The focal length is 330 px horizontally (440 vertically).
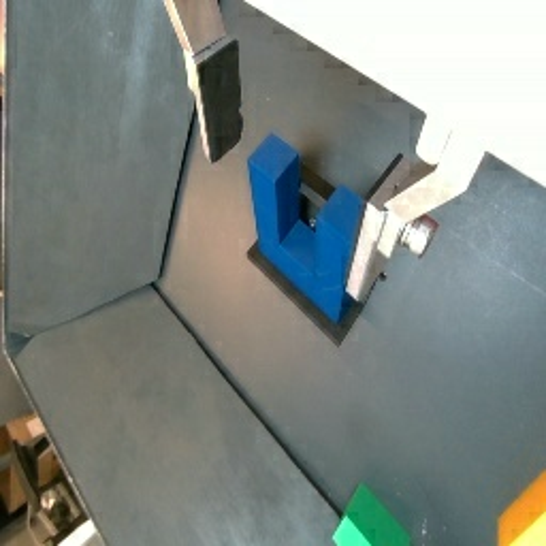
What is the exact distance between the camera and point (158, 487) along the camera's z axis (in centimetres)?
40.0

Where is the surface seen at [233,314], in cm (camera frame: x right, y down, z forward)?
(-4.3, 4.0, 42.5)

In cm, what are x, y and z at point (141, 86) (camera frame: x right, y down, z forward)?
(-14.8, -16.5, 39.0)

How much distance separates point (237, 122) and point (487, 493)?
0.31 m

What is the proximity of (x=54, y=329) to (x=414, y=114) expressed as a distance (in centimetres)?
52.5

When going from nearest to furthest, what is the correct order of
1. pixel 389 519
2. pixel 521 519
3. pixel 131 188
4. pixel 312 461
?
1. pixel 521 519
2. pixel 389 519
3. pixel 312 461
4. pixel 131 188

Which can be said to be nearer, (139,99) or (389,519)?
(389,519)

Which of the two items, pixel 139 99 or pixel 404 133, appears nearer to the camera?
pixel 404 133

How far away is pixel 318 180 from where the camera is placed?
321 millimetres

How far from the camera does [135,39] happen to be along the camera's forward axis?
37.0 cm

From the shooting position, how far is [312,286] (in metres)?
0.30

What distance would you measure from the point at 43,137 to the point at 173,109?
160 millimetres

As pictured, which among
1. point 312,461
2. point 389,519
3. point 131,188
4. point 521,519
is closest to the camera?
point 521,519

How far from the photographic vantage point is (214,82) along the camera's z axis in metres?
0.14

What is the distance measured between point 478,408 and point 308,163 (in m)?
0.23

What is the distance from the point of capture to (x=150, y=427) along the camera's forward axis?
1.405 feet

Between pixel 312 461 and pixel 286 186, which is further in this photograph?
pixel 312 461

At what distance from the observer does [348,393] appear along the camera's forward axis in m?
0.35

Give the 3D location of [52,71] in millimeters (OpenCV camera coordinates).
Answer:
(-244, -172, 374)

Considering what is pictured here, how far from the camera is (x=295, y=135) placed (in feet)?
1.12

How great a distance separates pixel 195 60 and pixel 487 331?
26.8cm

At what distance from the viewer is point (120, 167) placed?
16.65 inches

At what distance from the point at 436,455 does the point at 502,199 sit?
179 millimetres
